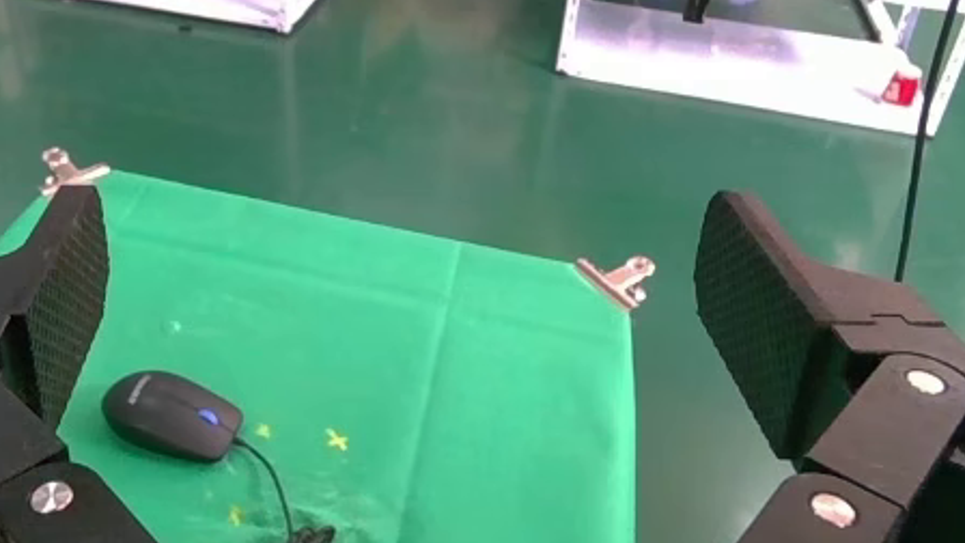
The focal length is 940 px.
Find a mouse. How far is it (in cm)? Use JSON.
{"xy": [169, 416], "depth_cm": 65.5}
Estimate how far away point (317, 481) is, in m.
0.670
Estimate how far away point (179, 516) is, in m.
0.636
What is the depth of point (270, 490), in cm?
65.9
